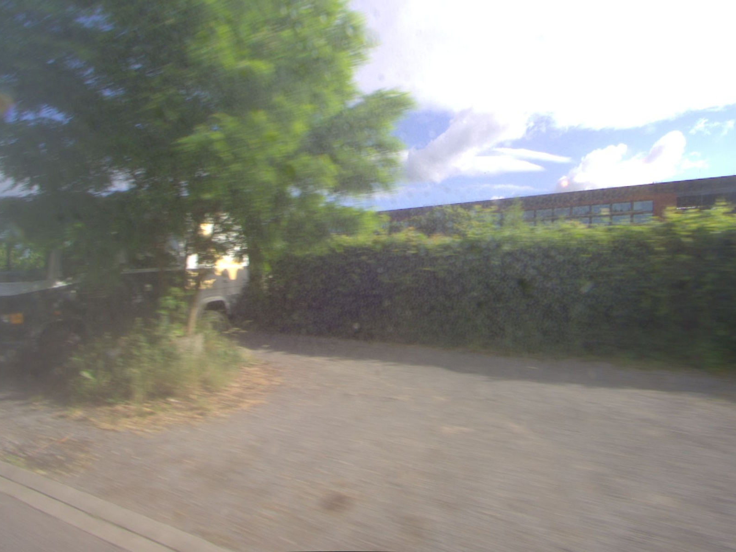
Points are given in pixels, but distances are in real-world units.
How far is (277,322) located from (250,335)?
1.32 m

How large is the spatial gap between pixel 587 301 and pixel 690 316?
1517 millimetres

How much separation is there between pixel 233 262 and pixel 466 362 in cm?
564

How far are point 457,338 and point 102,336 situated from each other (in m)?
6.08

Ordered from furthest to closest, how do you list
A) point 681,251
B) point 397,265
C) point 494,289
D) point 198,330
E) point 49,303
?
point 397,265 → point 494,289 → point 681,251 → point 49,303 → point 198,330

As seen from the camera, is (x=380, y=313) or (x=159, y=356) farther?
(x=380, y=313)

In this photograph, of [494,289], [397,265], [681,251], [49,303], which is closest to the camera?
[49,303]

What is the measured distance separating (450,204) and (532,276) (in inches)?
903

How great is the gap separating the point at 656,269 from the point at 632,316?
86cm

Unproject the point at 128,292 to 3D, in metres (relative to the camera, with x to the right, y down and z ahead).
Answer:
(-4.08, 0.27, 7.45)

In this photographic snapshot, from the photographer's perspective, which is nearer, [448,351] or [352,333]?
[448,351]

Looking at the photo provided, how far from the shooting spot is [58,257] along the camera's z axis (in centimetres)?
644

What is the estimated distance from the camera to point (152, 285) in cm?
788

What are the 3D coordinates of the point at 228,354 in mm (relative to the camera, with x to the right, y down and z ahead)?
(-2018, 1092, 6412)

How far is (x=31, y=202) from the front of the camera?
478 cm

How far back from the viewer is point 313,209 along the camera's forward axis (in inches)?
261

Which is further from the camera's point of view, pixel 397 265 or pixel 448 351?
pixel 397 265

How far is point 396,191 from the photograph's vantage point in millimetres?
5853

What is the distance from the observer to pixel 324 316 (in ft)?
34.3

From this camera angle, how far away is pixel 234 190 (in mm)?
4878

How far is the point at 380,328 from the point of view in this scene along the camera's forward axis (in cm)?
966

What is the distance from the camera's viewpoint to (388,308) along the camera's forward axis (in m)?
9.93

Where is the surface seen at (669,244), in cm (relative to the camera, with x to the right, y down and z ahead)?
(487, -48, 766)
